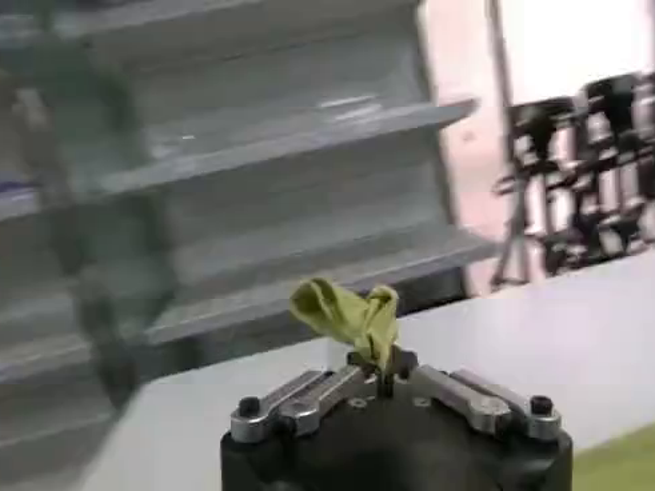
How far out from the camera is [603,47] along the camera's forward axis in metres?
1.65

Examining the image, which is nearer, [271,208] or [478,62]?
[271,208]

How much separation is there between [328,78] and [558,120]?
0.69 metres

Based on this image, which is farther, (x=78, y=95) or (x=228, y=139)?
(x=228, y=139)

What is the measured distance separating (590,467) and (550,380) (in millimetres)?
118

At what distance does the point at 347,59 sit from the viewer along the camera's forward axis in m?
1.38

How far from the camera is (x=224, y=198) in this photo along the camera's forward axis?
1.38 metres

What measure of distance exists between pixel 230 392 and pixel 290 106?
1032 millimetres

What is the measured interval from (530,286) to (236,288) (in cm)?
80.6

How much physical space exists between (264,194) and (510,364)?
104.3 centimetres

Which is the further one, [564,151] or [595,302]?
[564,151]

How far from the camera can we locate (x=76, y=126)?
1029mm

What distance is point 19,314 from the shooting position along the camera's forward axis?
1386 millimetres

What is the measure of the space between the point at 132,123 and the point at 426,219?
951mm

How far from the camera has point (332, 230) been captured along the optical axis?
4.677ft

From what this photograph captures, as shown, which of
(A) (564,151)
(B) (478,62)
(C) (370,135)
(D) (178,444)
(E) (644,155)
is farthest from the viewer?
(B) (478,62)

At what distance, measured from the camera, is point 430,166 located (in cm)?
142.0

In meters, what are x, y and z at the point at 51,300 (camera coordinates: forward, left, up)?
(1.392, 0.844, -0.170)

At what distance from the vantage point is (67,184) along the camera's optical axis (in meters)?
0.92

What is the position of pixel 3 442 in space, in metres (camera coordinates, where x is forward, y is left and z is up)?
(1.412, 1.001, -0.610)

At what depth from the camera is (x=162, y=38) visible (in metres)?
1.14

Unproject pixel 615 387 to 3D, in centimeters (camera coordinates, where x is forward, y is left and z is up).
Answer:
(38.7, -26.6, -13.1)

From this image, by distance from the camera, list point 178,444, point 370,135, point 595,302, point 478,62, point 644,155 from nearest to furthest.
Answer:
point 178,444 < point 595,302 < point 370,135 < point 644,155 < point 478,62
